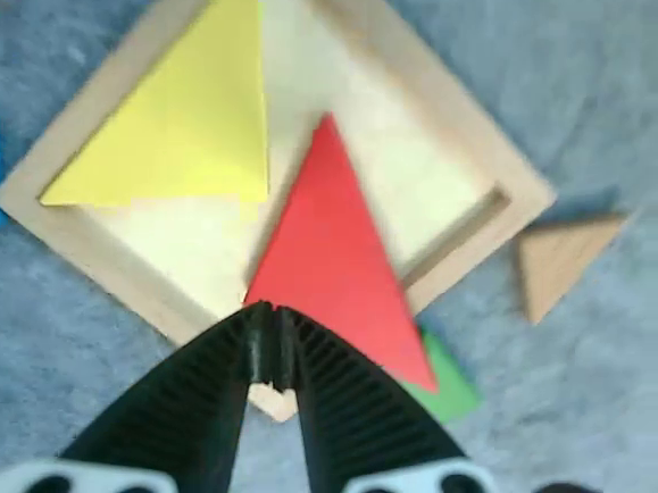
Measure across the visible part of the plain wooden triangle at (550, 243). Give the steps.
True span ≈ 2.2 cm
Edges: (531, 226), (582, 273)
Span in pixels = sqrt((582 - 531)^2 + (273 - 226)^2) = 69 px
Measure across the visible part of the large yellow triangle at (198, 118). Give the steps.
True span ≈ 4.3 cm
Edges: (148, 75), (268, 178)
Span in pixels = sqrt((268 - 148)^2 + (178 - 75)^2) = 158 px
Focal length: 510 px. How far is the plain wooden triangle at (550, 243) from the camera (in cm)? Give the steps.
Distance = focal length * true span / span in pixels = 510 * 2.2 / 69 = 16.3 cm
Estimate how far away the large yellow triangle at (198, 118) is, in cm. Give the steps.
Distance = focal length * true span / span in pixels = 510 * 4.3 / 158 = 13.9 cm
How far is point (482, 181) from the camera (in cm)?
15.9
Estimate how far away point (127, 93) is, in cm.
14.3
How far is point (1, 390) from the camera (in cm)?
18.5
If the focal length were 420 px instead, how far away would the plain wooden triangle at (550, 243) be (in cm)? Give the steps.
Distance = focal length * true span / span in pixels = 420 * 2.2 / 69 = 13.4 cm
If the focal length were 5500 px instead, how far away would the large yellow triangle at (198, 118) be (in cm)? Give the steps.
Distance = focal length * true span / span in pixels = 5500 * 4.3 / 158 = 149.7 cm
